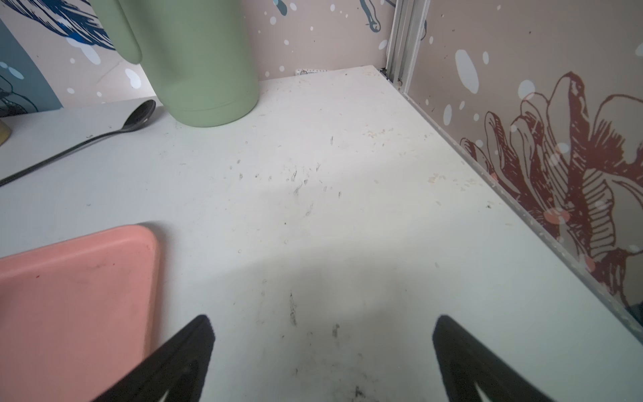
lens-to-surface at (161, 38) distance ... 232 millimeters
the surface at (541, 167) observed depth ... 251 millimeters
the surface at (55, 284) z distance from camera ... 177 millimeters
larger camera distance the surface at (87, 185) or the surface at (167, 274) ... The surface at (87, 185)
the surface at (399, 248) observed depth ... 197 millimeters
depth of the surface at (437, 260) ... 190 millimeters
